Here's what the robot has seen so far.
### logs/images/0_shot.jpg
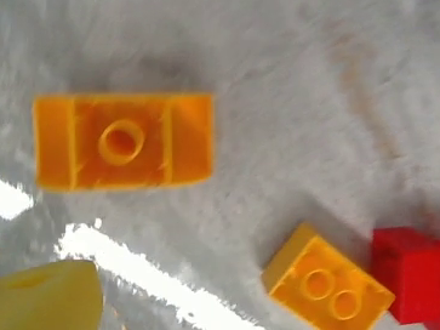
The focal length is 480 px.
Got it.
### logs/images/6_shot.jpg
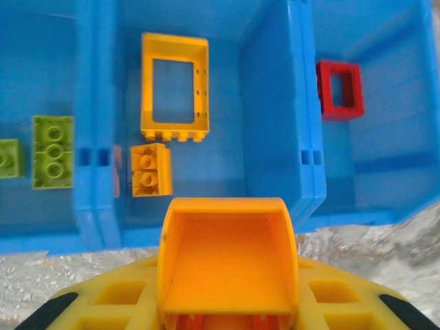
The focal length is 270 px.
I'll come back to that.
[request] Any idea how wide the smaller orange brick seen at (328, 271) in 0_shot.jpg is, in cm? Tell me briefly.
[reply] 3 centimeters or so.
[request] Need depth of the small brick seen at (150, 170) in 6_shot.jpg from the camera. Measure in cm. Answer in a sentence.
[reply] I'd estimate 25 centimeters.
